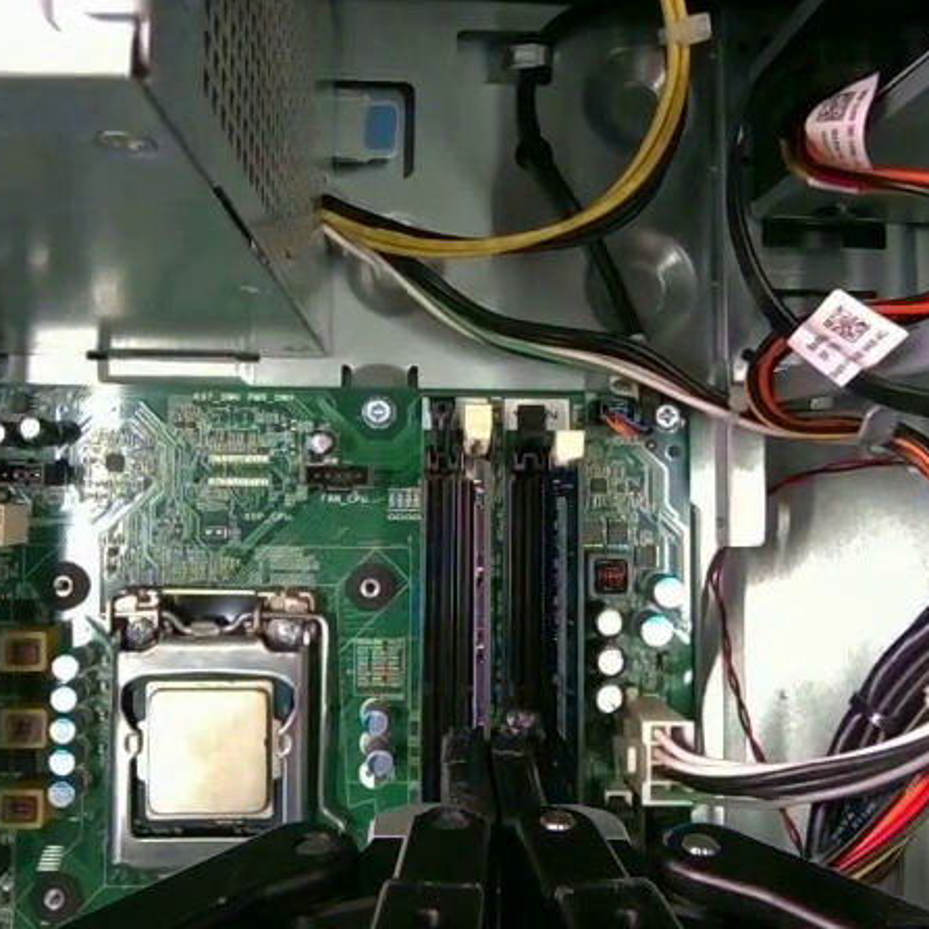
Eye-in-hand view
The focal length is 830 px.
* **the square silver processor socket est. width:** 1.2 inches
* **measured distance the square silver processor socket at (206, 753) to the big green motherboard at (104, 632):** 1.5 inches
